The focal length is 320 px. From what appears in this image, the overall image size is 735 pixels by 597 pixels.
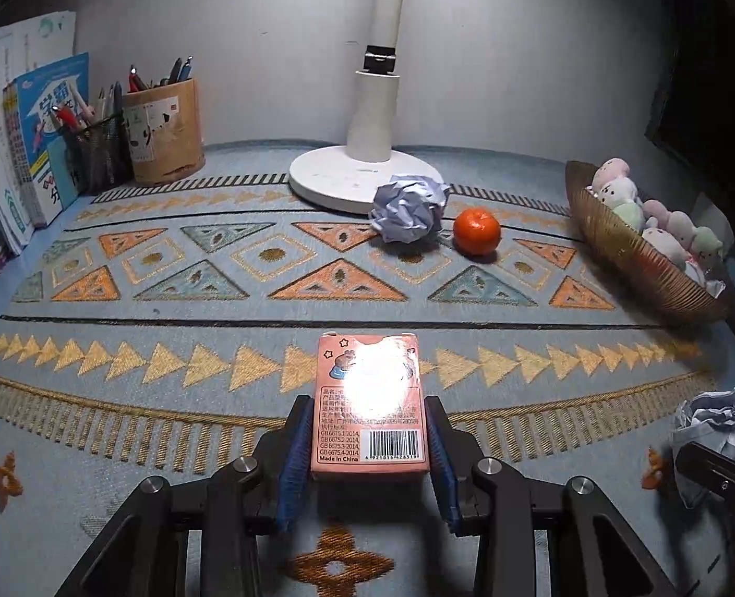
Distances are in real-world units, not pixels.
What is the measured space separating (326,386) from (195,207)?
24.9 centimetres

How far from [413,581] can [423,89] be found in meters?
0.46

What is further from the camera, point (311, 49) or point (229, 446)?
point (311, 49)

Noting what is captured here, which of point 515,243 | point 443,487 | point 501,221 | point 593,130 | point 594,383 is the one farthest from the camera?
point 593,130

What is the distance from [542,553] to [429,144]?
0.45m

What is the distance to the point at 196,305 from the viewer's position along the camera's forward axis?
18.2cm

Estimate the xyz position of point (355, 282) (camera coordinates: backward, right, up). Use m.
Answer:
(-0.210, -0.008, 0.010)

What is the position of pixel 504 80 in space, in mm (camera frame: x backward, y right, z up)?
(-327, 181, 296)

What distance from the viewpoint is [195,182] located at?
30.9 centimetres

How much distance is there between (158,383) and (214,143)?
35.9 cm

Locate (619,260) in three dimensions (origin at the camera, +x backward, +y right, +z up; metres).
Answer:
(-0.217, 0.222, 0.038)

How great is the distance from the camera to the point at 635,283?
0.22 meters

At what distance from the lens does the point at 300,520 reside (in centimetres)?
10.5

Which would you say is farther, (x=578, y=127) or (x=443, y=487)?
(x=578, y=127)

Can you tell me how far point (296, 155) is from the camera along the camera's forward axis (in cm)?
36.8

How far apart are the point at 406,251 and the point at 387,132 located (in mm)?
160

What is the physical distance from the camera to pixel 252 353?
162 millimetres

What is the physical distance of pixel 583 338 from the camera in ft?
0.65

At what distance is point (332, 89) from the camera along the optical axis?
33.8 centimetres

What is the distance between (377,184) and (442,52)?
0.720ft

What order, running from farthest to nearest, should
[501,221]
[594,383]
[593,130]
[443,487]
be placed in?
[593,130]
[501,221]
[594,383]
[443,487]

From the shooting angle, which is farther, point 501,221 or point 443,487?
point 501,221

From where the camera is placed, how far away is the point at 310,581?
0.09 metres
